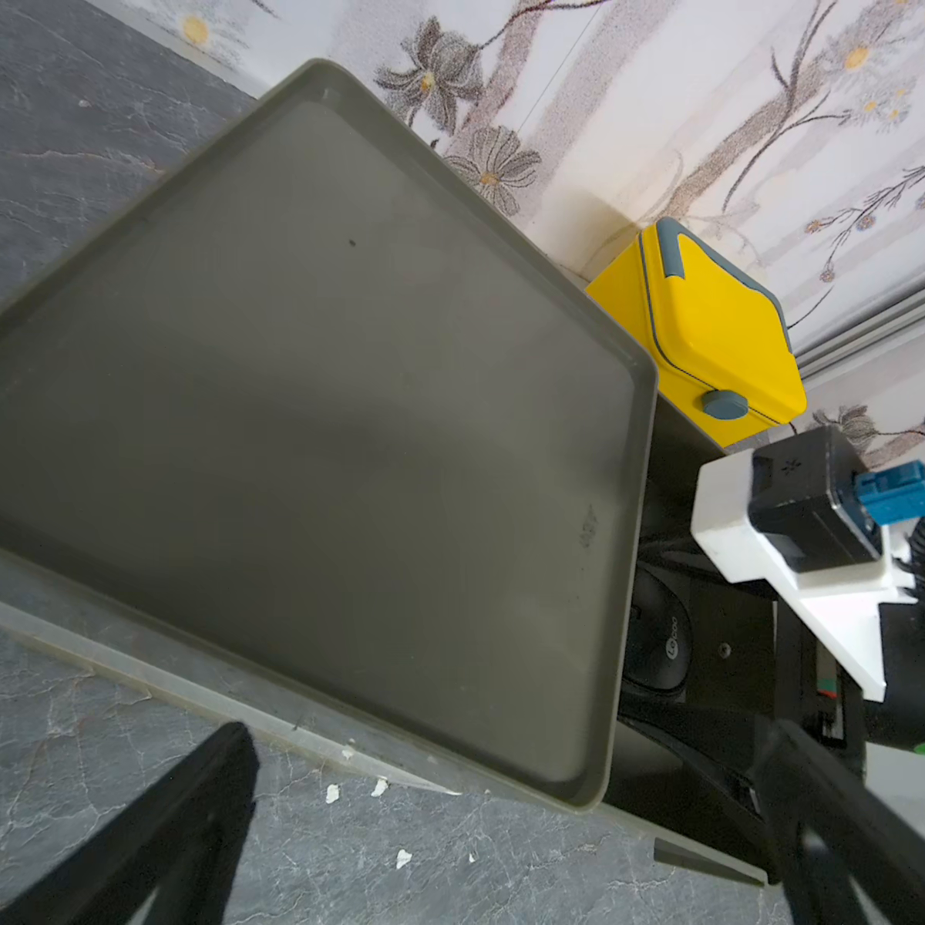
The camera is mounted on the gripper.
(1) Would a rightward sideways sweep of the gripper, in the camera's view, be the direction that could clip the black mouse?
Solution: yes
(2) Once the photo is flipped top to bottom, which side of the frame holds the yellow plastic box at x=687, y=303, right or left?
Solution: right
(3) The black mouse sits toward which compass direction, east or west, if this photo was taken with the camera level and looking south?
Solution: west
